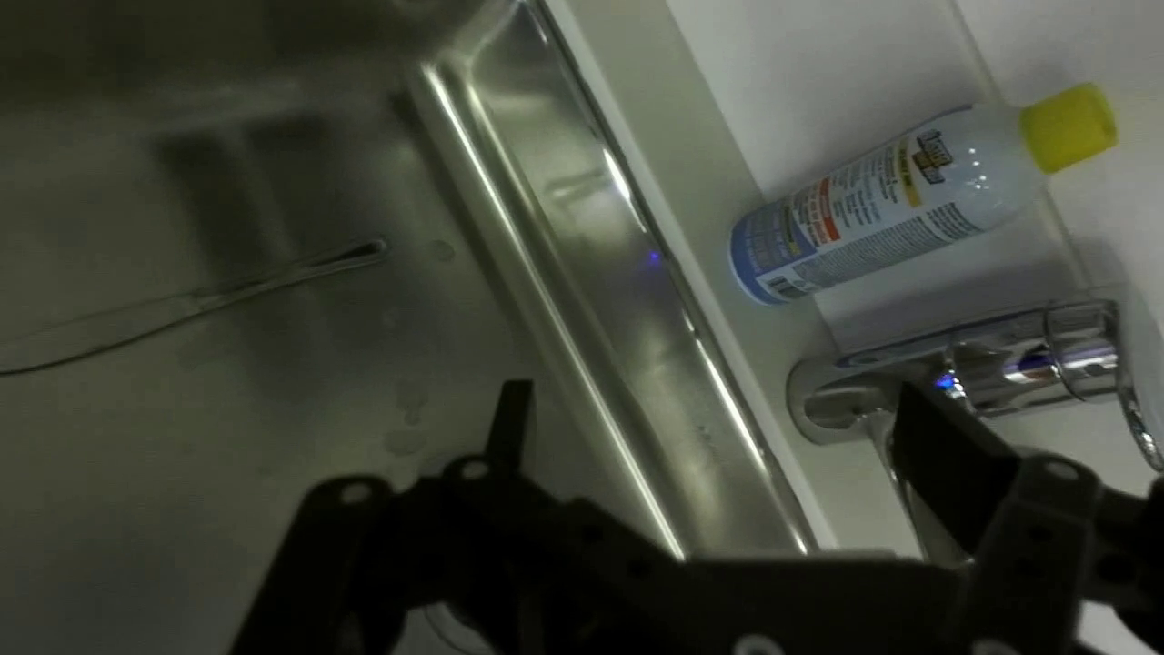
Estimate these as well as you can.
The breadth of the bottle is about 0.062 m.
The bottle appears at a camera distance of 0.330 m.
